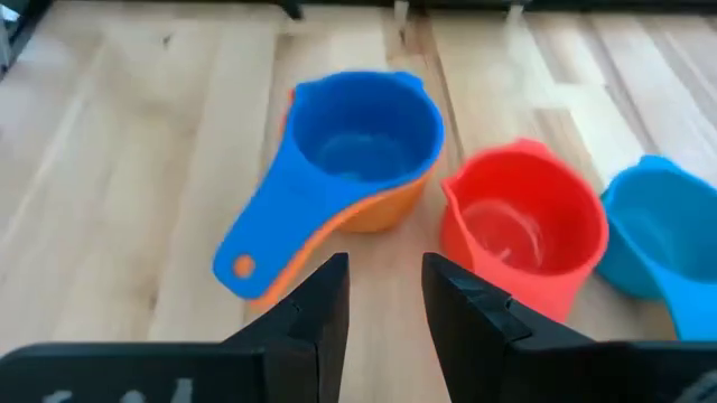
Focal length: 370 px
Operator: Tracing a straight line with your finger from the red measuring cup at pixel (523, 227) toward the light blue cup at pixel (653, 240), do you move left or right?
Robot: right
Operator: With left and right reversed by mistake, which of the red measuring cup at pixel (523, 227) or the light blue cup at pixel (653, 240) would be picked as 'the one on the right'?
Robot: the red measuring cup
